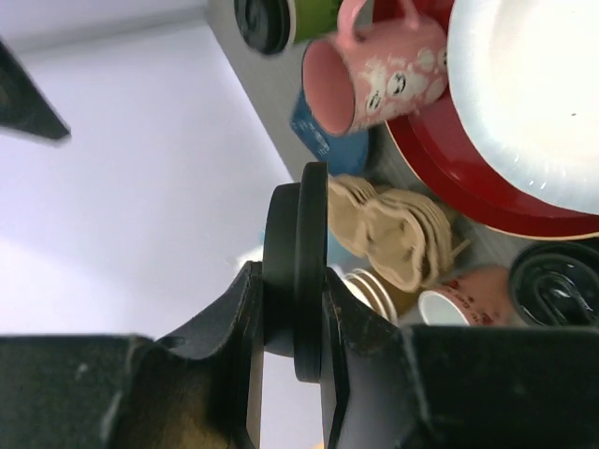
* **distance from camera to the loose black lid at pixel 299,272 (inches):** 4.4
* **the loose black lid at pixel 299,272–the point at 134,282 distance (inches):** 26.9
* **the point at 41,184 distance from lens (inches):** 28.4
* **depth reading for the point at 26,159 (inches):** 28.6
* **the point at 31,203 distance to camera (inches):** 27.8
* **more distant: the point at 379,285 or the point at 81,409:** point at 379,285
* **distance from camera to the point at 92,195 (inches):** 29.1
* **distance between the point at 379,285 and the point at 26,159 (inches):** 28.8
